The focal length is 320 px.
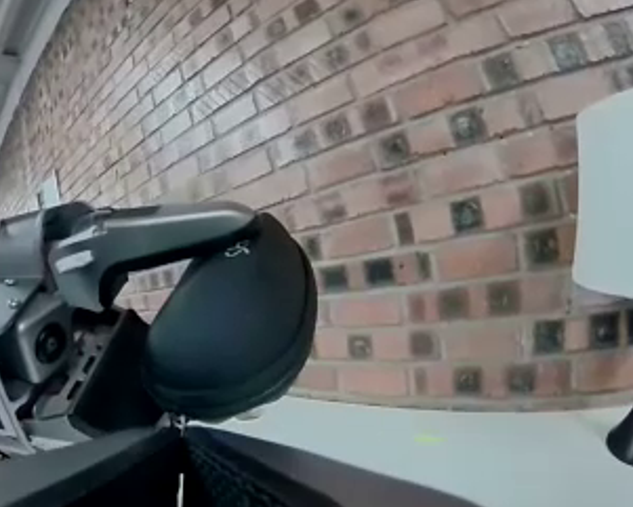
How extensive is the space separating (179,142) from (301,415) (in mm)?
664

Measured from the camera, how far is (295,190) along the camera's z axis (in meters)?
0.593

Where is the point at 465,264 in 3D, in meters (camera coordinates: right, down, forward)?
(0.217, 0.013, 0.485)

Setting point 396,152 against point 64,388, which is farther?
point 396,152

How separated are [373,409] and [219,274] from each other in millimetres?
505

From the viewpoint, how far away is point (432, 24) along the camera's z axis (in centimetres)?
46.3

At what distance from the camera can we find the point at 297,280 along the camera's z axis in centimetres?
13.6

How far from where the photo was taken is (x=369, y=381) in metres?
0.557

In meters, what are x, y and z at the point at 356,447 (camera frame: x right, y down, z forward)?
(0.073, 0.270, 0.433)

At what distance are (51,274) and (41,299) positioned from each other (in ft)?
0.082

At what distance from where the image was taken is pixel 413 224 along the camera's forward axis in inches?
20.23

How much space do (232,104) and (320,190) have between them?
0.906 feet

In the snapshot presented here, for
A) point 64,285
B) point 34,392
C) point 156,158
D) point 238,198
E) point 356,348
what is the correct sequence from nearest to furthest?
point 34,392
point 64,285
point 356,348
point 238,198
point 156,158

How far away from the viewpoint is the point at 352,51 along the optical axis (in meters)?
0.521

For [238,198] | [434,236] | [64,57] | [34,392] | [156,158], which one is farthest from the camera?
[64,57]

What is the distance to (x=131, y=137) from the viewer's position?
0.793m

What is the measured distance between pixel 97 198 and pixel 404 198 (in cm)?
95.5

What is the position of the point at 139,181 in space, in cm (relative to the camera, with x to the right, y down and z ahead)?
(-48.0, -21.3, 79.1)

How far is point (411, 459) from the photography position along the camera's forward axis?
39.0 centimetres

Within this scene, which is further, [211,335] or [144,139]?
[144,139]

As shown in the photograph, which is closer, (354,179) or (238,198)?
(354,179)

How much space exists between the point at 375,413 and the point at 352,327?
0.491 feet

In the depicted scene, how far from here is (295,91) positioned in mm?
572
